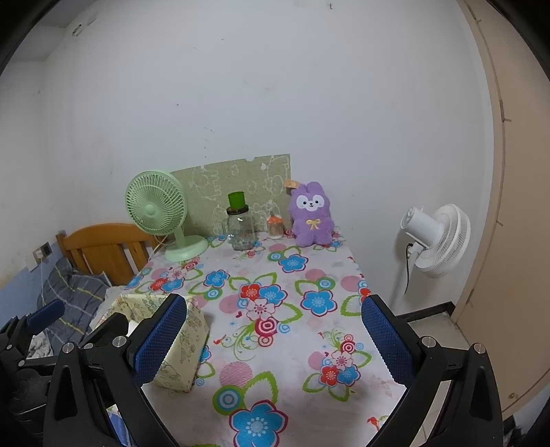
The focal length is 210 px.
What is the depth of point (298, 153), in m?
0.694
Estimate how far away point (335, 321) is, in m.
0.385
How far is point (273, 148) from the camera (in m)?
0.691
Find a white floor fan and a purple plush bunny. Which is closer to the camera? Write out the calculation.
White floor fan: at (437, 240), depth: about 58.2 cm
Purple plush bunny: at (311, 215), depth: about 65.9 cm
Depths: 58.2 < 65.9
Answer: white floor fan
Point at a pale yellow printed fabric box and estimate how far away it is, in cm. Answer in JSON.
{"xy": [182, 347], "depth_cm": 27.0}
